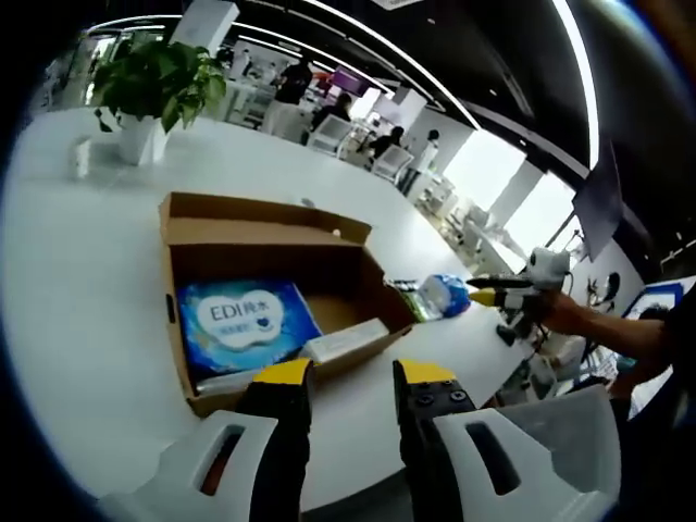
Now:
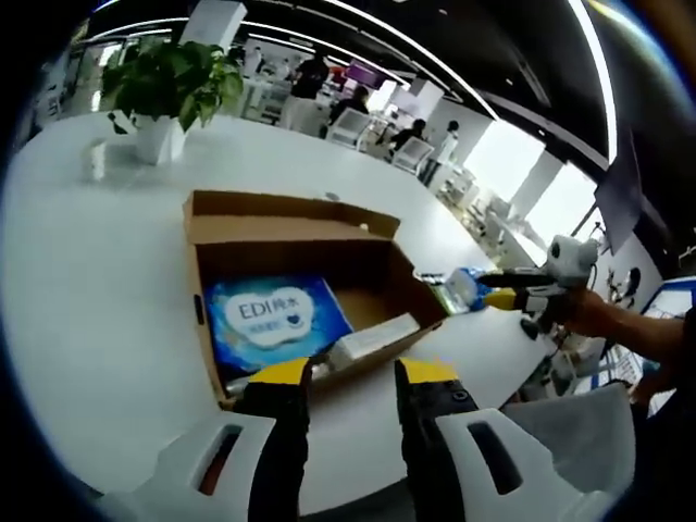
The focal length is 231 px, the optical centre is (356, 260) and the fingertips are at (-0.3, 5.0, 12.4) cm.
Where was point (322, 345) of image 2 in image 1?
[291, 348]
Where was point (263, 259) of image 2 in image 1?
[235, 262]
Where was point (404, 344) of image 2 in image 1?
[371, 349]
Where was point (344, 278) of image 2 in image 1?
[314, 283]
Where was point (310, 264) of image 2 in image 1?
[281, 269]
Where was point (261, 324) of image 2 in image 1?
[232, 326]
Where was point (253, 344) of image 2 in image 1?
[224, 345]
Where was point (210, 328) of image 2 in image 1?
[181, 329]
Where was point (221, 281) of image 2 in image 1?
[194, 282]
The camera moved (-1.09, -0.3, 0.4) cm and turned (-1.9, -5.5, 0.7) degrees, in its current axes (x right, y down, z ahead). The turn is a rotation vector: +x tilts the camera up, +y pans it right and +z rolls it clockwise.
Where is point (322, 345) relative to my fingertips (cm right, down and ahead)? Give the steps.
Same point in image 1: (291, 348)
Lens distortion: small
With the camera's turn undone = (291, 348) rotated by (1.9, 5.5, -0.7) degrees = (316, 338)
Shift in y = 338 - 345 = -7 px, too small to triangulate
Estimated depth ≈ 25.3 cm
Right of the camera ≈ -3.9 cm
Down from the camera ≈ 9.9 cm
From the fingertips = (right, down, depth) - fingertips = (-3.9, 9.9, 25.3) - (-0.3, 5.0, 12.4) = (-3.6, 4.9, 12.9) cm
Between the fingers? no
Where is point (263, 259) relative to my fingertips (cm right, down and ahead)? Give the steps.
Same point in image 1: (235, 262)
Lens distortion: small
With the camera's turn undone = (235, 262) rotated by (1.9, 5.5, -0.7) degrees = (262, 256)
Shift in y = 256 - 259 = -3 px, too small to triangulate
Estimated depth ≈ 25.8 cm
Right of the camera ≈ -10.9 cm
Down from the camera ≈ -0.1 cm
From the fingertips = (right, down, depth) - fingertips = (-10.9, -0.1, 25.8) - (-0.3, 5.0, 12.4) = (-10.6, -5.1, 13.4) cm
Between the fingers? no
